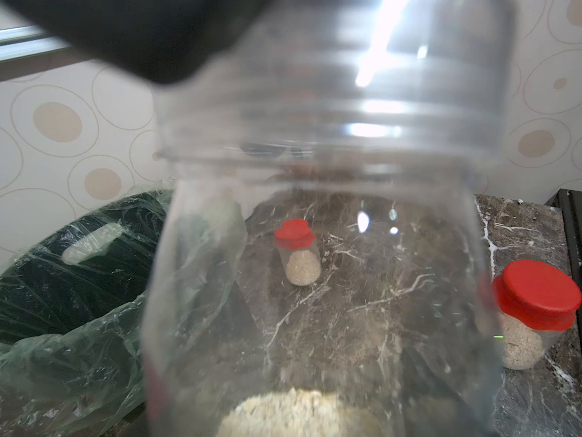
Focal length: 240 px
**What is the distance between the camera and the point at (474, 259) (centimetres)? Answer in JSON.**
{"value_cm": 41.7}

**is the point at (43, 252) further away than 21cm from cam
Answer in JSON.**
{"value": true}

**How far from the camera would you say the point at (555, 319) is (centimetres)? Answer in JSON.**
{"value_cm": 22.7}

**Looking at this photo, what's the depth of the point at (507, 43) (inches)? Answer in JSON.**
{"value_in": 17.1}

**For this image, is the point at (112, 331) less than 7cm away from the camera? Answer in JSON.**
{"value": false}

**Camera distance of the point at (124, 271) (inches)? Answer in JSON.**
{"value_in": 13.8}

